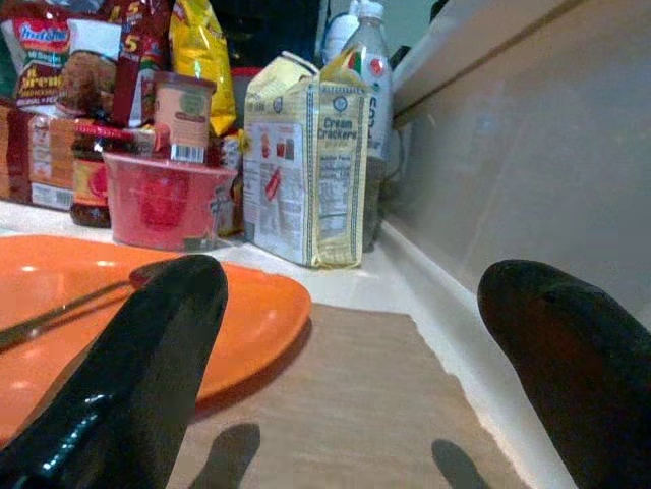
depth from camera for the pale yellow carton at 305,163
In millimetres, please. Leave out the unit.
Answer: 383
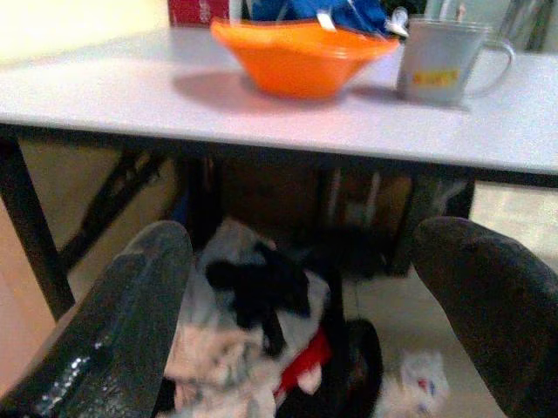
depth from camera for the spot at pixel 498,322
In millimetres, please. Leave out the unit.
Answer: 69
